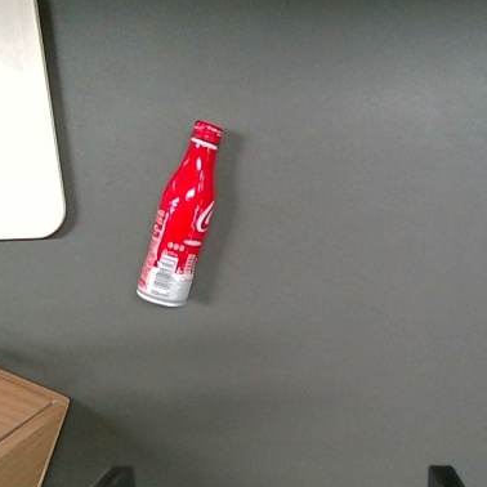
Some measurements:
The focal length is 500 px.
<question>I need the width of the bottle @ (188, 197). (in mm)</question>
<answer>51mm</answer>
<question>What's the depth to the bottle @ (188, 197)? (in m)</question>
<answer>0.482m</answer>
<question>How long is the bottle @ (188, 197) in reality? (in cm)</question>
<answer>18.3cm</answer>
